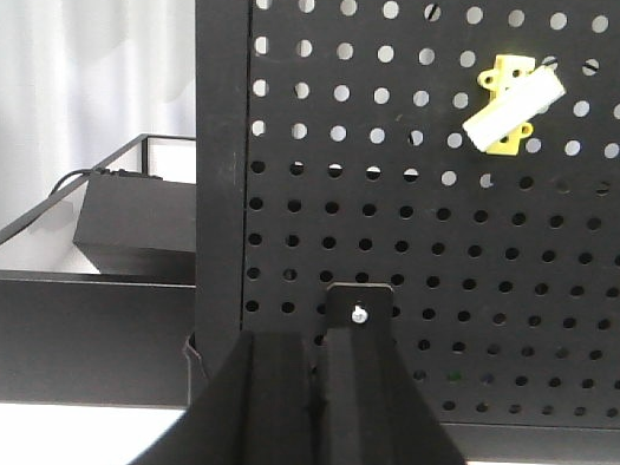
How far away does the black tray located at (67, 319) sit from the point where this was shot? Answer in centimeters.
29.1 cm

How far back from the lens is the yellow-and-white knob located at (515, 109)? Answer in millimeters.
211 mm

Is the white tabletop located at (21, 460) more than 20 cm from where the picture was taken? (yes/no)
yes

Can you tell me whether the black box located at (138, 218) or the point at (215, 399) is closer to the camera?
the point at (215, 399)

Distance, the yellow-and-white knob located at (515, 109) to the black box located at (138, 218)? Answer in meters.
0.189 m

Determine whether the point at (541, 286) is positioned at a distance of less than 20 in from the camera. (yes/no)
yes

